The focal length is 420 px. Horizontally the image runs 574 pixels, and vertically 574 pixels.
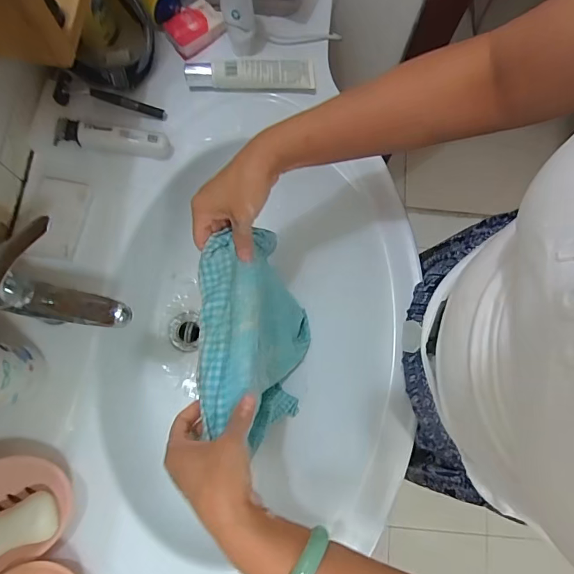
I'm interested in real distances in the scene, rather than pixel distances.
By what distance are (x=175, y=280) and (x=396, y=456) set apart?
0.41 metres

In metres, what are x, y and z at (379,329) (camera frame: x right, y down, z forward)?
(0.129, 0.059, 0.578)

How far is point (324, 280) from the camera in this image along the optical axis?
0.63m

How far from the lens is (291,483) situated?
53.6 centimetres

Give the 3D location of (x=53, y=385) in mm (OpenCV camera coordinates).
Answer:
(-290, 122, 516)

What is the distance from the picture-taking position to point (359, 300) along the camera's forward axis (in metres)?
0.60

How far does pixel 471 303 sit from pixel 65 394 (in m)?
0.48

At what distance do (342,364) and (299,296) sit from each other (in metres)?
0.13

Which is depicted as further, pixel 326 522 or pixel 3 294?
pixel 326 522

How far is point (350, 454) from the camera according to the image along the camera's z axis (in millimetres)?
532

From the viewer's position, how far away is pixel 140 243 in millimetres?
625

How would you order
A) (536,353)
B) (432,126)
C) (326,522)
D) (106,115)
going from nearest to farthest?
(536,353) < (432,126) < (326,522) < (106,115)

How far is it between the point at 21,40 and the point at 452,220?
4.510 ft

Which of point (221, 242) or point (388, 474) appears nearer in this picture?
point (221, 242)

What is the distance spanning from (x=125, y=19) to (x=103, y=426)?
58.2cm

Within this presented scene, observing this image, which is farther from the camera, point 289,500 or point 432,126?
point 289,500

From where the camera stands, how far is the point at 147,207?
24.00 inches

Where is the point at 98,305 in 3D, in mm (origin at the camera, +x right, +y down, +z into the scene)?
(-199, 20, 439)

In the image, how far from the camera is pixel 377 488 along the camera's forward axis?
50.0 centimetres

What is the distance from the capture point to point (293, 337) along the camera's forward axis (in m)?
0.61

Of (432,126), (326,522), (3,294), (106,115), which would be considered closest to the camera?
(432,126)

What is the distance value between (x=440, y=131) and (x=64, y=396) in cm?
51.9

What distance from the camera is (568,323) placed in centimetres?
21.2
